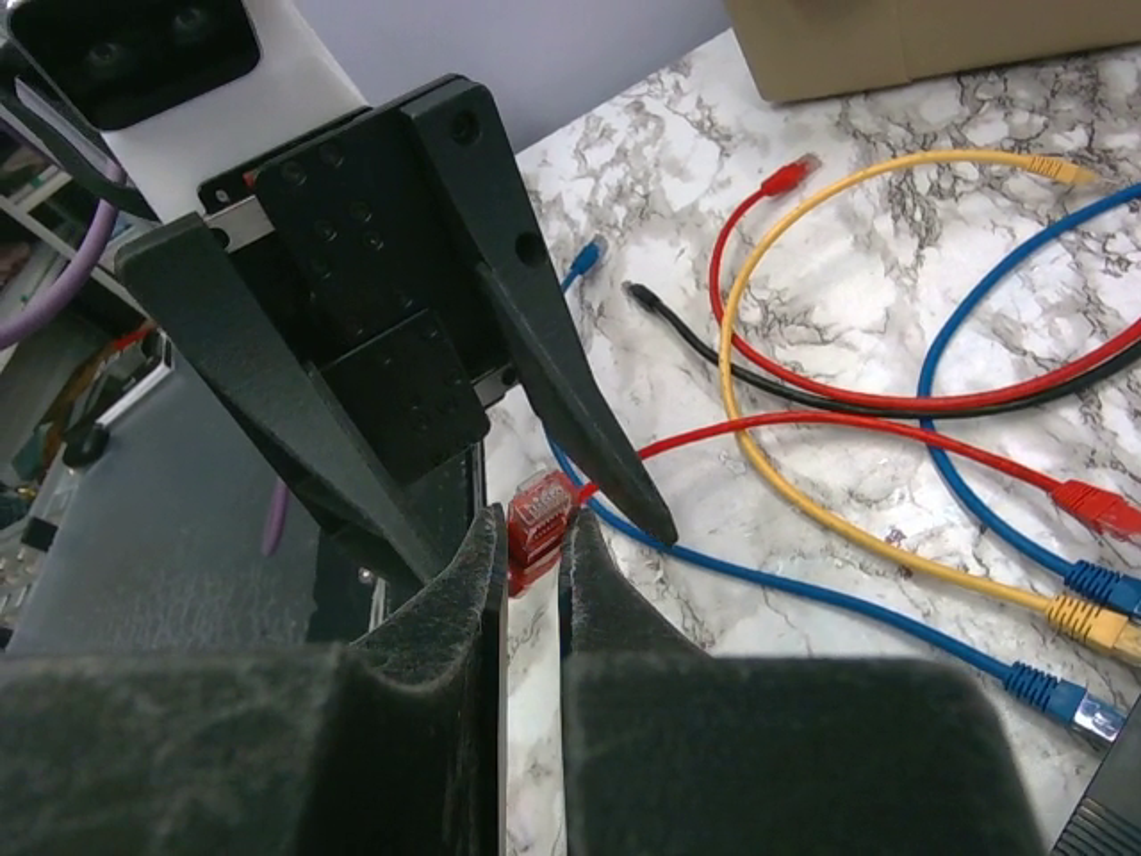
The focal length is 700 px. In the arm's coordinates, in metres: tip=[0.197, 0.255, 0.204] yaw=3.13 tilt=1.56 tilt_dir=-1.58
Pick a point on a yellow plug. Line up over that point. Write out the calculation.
Yellow plug: pixel (1108, 632)
Spot straight below the gripper: (775, 749)
Offset right in the image ≈ 0.124 m
Offset up in the image ≈ 0.016 m
Image right, in the arm's axes = (cos(yaw), sin(yaw)) = (cos(3.13), sin(3.13)) = (-1.000, 0.012)
Image up, in the arm's axes = (-sin(yaw), cos(yaw)) = (-0.012, -1.000)
Move = offset right × image right + offset up × image up = 0.124 × (-1.000, 0.012) + 0.016 × (-0.012, -1.000) = (-0.124, -0.015) m
Goal = tip + move = (0.197, 0.255) + (-0.124, -0.015) = (0.073, 0.240) m
Distance to move = √((-0.124)² + (-0.015)²) = 0.125 m
Lined up already (within 0.02 m)? 0.125 ≥ 0.02, so no
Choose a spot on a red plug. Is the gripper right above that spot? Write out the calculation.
Red plug: pixel (790, 177)
Spot straight below the gripper: (775, 749)
Offset right in the image ≈ 0.079 m
Offset up in the image ≈ 0.337 m
Image right, in the arm's axes = (cos(yaw), sin(yaw)) = (cos(3.13), sin(3.13)) = (-1.000, 0.012)
Image up, in the arm's axes = (-sin(yaw), cos(yaw)) = (-0.012, -1.000)
Move = offset right × image right + offset up × image up = 0.079 × (-1.000, 0.012) + 0.337 × (-0.012, -1.000) = (-0.083, -0.336) m
Goal = tip + move = (0.197, 0.255) + (-0.083, -0.336) = (0.114, -0.081) m
Distance to move = √((-0.083)² + (-0.336)²) = 0.346 m
Lined up (within 0.02 m)? 0.346 ≥ 0.02, so no
